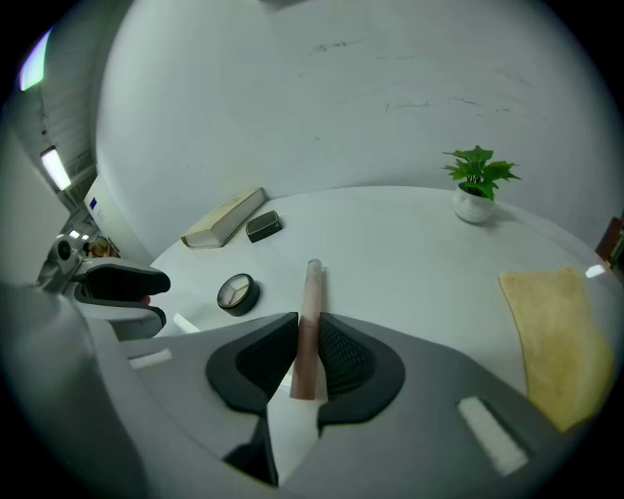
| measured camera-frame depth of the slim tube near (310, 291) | 12.7 centimetres |
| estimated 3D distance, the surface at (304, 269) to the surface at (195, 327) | 16.2 centimetres |
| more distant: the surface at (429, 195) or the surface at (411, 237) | the surface at (429, 195) |
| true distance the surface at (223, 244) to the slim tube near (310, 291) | 25.0 centimetres |
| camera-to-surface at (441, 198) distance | 20.8 centimetres |
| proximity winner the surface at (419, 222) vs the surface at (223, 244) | the surface at (419, 222) |
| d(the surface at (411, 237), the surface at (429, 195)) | 13.8 centimetres |
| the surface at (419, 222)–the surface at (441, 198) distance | 10.0 centimetres |
